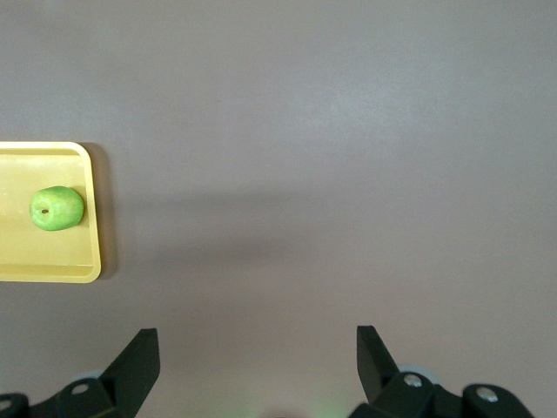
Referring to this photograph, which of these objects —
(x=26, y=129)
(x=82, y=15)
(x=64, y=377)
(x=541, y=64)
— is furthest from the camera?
(x=64, y=377)

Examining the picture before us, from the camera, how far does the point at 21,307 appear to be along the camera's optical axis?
2.253ft

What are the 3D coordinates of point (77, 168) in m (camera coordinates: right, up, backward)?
(-0.376, 0.077, -0.617)

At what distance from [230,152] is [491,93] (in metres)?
0.450

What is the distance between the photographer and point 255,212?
61.6 cm

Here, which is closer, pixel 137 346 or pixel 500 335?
pixel 137 346

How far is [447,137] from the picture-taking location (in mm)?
570

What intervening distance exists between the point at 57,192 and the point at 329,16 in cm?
54.6

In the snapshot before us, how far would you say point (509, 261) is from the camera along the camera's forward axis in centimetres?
60.2

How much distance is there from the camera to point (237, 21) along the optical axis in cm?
55.8

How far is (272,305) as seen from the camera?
648 mm

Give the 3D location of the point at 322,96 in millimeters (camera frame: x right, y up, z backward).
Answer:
(71, 194, -571)

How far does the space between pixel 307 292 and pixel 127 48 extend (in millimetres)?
542

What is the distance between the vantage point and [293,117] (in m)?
0.581

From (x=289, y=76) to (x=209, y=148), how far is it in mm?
187

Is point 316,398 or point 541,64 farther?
point 316,398

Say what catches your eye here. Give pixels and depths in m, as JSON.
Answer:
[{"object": "apple", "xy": [57, 208], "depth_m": 0.566}, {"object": "tray", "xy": [52, 264], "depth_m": 0.661}]

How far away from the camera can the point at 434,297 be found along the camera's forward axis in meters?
0.624
